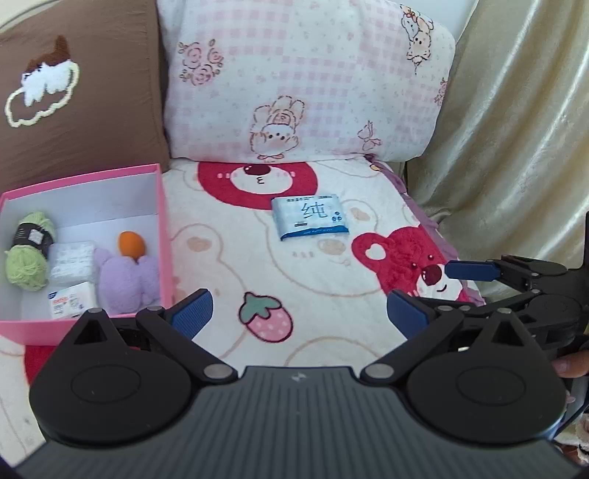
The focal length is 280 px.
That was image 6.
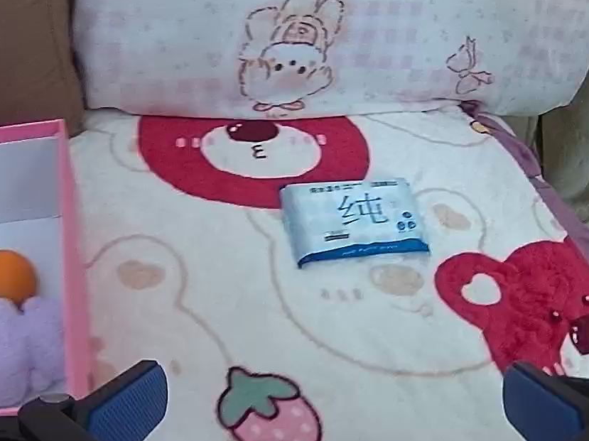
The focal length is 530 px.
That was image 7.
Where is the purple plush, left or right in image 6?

left

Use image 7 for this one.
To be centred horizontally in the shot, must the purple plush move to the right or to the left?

right

